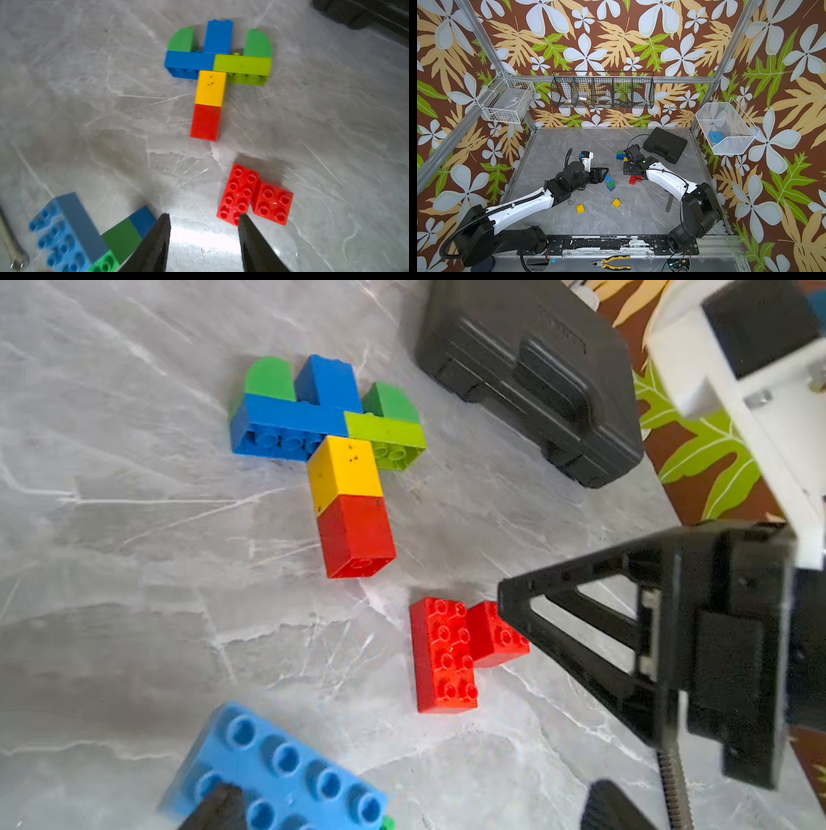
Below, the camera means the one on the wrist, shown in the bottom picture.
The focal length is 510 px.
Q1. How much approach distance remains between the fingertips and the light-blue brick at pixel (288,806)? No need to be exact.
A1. 39mm

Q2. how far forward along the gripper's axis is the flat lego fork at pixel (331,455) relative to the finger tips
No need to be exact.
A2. 231mm

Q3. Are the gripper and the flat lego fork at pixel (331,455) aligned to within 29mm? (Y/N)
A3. N

